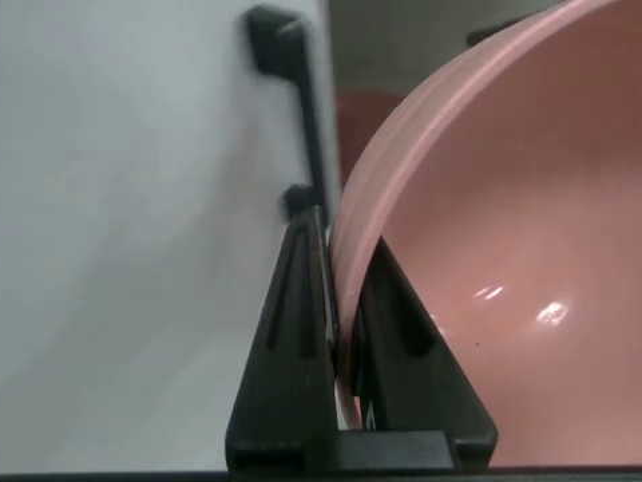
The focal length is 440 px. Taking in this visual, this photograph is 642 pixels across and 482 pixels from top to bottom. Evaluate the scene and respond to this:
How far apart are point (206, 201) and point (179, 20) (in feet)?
0.207

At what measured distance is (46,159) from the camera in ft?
0.342

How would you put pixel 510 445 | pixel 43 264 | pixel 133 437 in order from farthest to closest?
pixel 133 437, pixel 510 445, pixel 43 264

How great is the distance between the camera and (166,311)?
17.0 centimetres

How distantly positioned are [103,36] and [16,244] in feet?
0.186

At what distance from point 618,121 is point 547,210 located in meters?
0.036

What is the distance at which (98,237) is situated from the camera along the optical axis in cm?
12.7

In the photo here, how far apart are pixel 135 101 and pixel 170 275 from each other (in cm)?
6.9

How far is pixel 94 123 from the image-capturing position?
4.34 inches

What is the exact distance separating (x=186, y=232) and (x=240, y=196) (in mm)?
28

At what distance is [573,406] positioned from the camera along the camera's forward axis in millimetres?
154

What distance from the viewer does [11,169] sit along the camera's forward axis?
98 mm

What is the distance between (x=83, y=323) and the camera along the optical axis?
13.8cm

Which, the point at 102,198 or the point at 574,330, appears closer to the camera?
the point at 102,198

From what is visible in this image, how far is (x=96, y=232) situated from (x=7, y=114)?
42 mm

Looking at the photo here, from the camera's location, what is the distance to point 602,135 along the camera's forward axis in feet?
0.472

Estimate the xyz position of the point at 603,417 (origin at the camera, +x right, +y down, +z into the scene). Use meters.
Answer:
(0.097, 0.060, 0.151)

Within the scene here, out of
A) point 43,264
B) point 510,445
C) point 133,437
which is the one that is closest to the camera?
point 43,264

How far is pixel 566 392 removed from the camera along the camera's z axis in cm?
15.7

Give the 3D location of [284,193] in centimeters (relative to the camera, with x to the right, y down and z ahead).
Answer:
(-1.8, -2.2, 20.1)

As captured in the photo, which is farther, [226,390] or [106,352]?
[226,390]

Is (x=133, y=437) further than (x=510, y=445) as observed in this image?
Yes

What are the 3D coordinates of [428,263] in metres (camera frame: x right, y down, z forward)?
(0.037, 0.008, 0.153)
